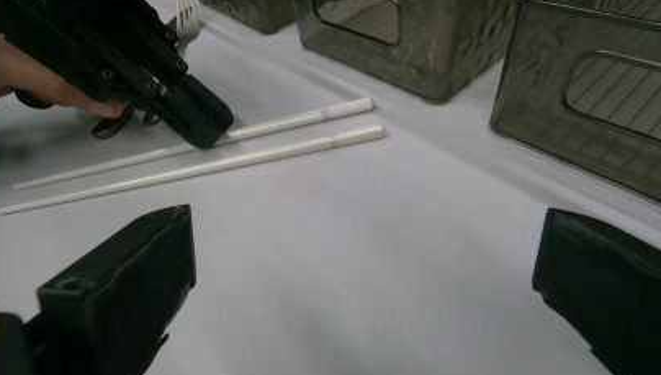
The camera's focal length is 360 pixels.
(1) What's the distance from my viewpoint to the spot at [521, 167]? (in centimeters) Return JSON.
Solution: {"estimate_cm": 19.3}
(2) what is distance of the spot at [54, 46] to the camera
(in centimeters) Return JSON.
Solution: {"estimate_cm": 18.2}
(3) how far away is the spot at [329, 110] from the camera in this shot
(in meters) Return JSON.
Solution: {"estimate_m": 0.245}
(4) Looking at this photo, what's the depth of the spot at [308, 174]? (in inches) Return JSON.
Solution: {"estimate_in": 8.4}
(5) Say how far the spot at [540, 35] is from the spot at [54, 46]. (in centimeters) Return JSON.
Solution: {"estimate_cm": 24.0}
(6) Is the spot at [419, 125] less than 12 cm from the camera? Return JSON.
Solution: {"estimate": false}
